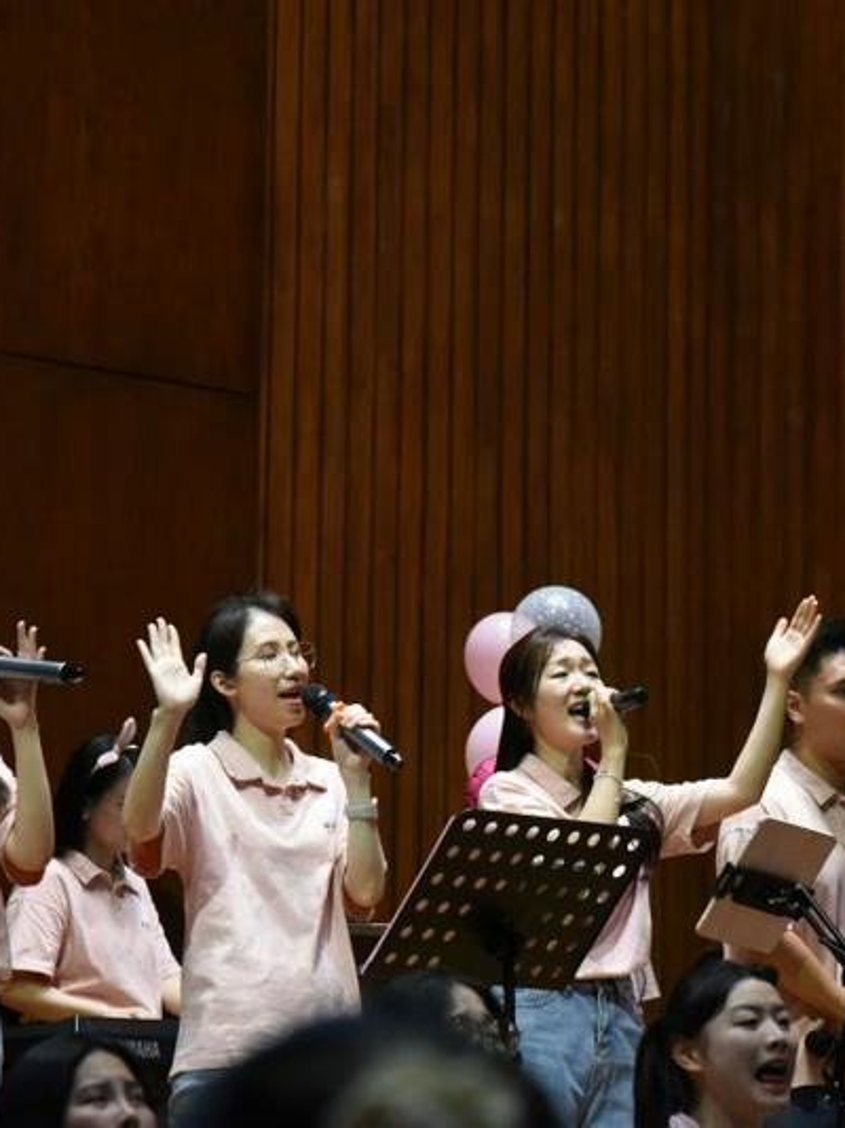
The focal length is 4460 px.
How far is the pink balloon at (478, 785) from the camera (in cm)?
993.6
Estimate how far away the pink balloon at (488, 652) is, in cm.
1136.9
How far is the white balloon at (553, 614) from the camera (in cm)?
1104.7
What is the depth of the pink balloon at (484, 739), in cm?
1074.5
